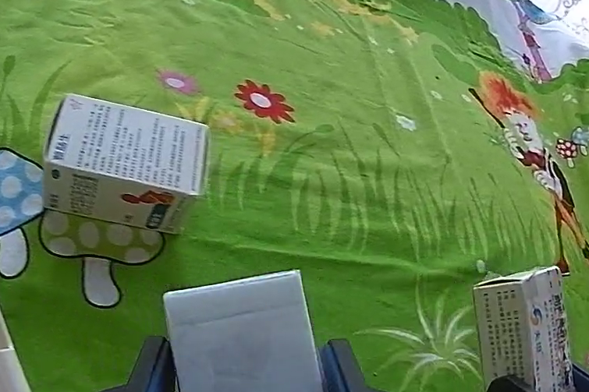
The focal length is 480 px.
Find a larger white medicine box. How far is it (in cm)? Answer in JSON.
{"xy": [128, 161], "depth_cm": 19.4}
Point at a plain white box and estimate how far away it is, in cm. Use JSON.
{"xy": [243, 362], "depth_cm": 10.7}
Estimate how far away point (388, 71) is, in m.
0.388
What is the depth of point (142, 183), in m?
0.192
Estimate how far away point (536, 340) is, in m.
0.146
